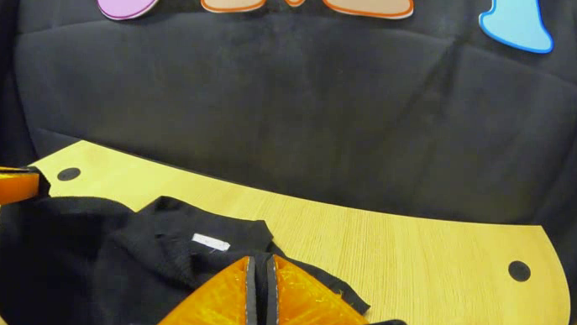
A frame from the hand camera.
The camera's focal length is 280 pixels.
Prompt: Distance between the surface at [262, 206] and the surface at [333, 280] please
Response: 18 centimetres

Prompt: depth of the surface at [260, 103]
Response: 48 centimetres

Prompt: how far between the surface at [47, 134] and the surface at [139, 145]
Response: 39 centimetres

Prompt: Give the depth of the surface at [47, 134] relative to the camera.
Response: 61 centimetres

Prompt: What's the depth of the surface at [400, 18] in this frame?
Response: 36 centimetres

